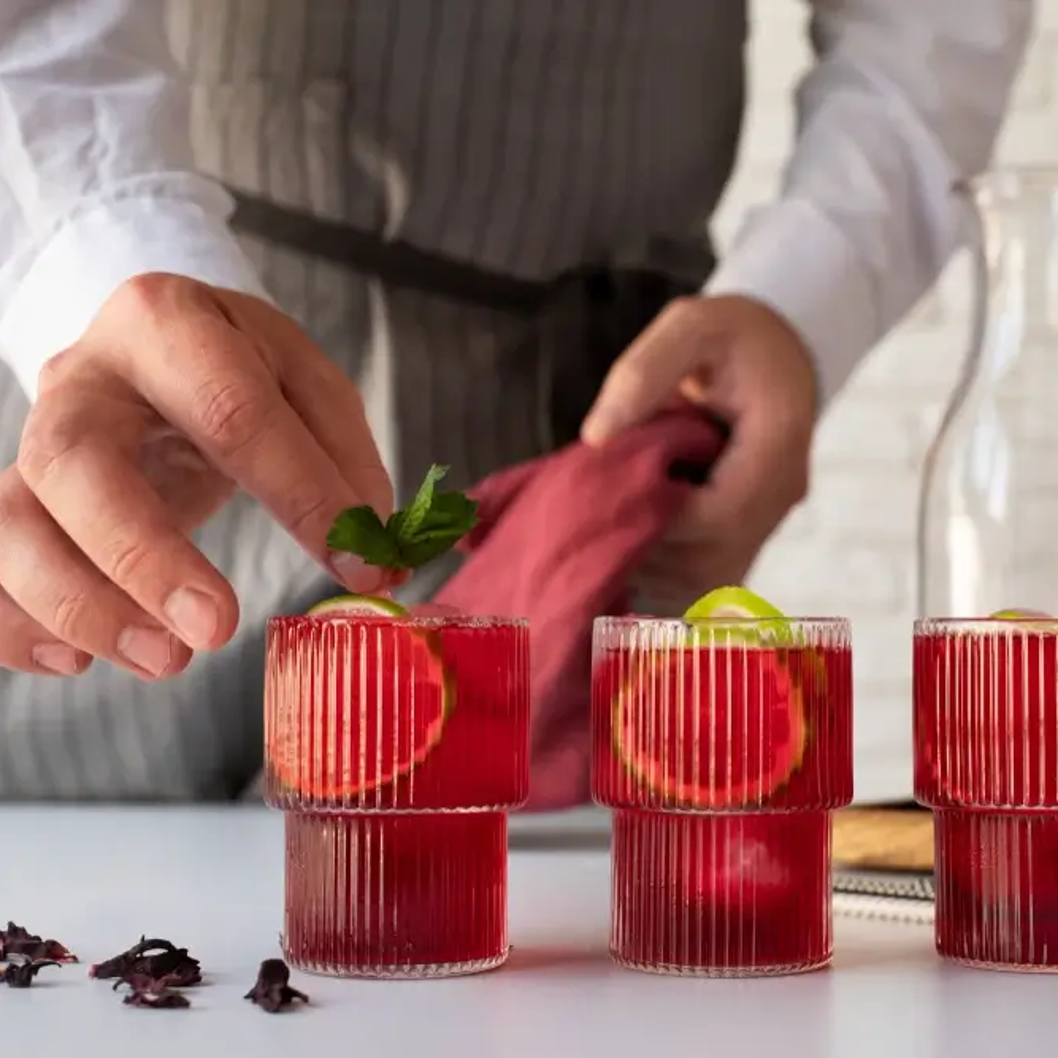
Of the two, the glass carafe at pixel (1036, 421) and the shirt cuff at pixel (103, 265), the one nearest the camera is the shirt cuff.
